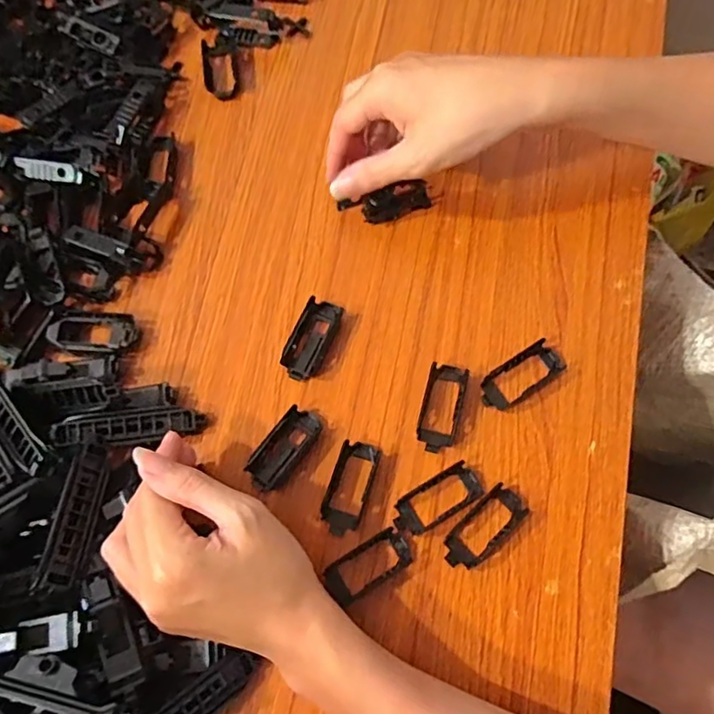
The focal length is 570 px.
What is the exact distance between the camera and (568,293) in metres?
0.345

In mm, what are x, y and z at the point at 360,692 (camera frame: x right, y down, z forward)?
(2, 148, 245)

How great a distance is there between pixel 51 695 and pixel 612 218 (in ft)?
1.281

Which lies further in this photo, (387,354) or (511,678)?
(387,354)

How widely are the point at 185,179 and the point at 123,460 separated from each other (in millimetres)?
189

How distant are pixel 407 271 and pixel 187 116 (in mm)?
193

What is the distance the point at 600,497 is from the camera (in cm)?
30.8

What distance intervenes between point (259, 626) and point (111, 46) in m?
0.382

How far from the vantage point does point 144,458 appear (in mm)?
263

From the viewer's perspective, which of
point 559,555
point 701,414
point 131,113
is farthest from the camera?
point 701,414

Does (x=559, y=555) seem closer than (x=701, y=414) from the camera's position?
Yes

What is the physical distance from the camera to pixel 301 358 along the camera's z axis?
0.340 m

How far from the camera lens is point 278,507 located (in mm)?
315

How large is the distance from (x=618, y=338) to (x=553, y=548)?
5.06 inches

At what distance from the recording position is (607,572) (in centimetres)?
29.3

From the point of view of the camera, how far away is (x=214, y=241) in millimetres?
376

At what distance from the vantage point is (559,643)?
0.934 ft

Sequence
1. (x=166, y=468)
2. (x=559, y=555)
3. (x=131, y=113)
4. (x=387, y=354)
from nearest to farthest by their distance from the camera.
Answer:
(x=166, y=468) → (x=559, y=555) → (x=387, y=354) → (x=131, y=113)

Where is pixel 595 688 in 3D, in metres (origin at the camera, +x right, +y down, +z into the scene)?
(0.120, 0.168, 0.278)

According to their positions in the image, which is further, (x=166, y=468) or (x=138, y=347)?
(x=138, y=347)

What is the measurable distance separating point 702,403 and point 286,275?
1.105 ft

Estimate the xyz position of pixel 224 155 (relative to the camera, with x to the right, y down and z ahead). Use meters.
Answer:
(-0.090, -0.136, 0.400)

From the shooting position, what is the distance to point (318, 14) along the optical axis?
0.433 metres
